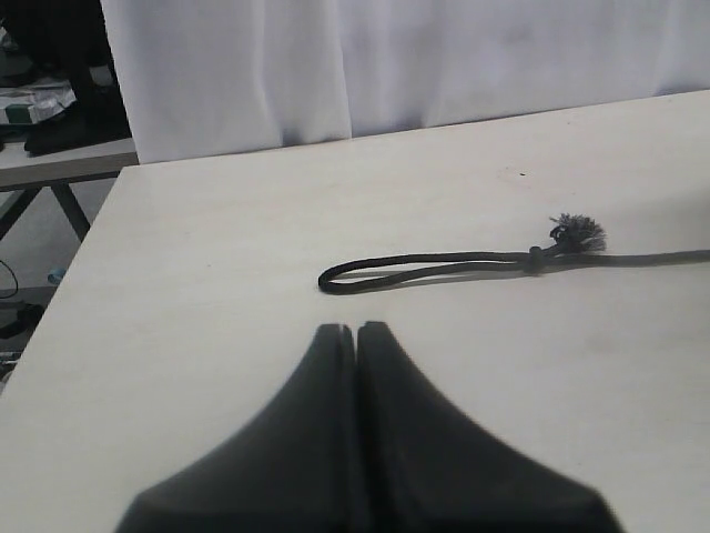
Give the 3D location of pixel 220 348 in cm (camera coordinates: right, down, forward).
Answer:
(-9.4, 7.5, 38.8)

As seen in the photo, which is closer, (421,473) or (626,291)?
(421,473)

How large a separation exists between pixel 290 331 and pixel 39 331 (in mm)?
196

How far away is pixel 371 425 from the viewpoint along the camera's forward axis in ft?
0.272

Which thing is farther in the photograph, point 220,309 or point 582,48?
point 582,48

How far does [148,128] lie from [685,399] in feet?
1.918

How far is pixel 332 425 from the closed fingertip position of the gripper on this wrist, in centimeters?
4.5

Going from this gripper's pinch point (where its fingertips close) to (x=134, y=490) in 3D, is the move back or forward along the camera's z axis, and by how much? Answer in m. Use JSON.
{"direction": "forward", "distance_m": 0.182}

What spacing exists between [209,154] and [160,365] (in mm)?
353

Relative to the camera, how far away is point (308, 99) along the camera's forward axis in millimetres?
644

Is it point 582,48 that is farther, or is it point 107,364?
point 582,48

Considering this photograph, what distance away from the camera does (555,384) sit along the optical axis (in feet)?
1.097

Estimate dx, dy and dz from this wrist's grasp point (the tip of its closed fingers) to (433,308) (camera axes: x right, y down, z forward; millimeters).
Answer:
(57, 17, 282)

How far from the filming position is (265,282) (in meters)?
0.446

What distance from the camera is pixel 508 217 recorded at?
0.494m

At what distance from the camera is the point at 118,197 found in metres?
0.604

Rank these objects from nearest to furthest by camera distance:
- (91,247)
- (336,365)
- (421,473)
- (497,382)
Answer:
(421,473), (336,365), (497,382), (91,247)

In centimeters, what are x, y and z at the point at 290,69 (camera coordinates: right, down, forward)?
(-7.1, -19.5, 62.1)

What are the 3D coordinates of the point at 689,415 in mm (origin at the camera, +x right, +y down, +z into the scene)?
(188, 97, 308)

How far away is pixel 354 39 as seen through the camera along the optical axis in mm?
612

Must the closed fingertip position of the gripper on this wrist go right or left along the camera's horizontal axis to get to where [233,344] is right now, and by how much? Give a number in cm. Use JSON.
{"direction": "left", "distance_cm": 8.7}

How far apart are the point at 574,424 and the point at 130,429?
262 mm

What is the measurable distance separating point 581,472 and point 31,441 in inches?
12.54

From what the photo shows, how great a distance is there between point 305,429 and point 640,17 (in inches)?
28.86

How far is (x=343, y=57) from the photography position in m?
0.622

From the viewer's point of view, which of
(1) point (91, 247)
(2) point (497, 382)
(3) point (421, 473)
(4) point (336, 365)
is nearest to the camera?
(3) point (421, 473)

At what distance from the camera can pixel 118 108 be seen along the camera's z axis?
77.4 centimetres
